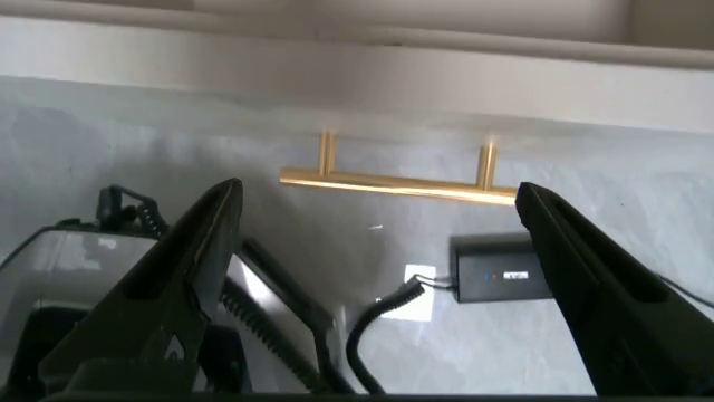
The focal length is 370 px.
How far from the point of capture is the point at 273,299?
37.3 centimetres

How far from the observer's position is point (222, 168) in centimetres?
70.1

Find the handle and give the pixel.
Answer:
(403,185)
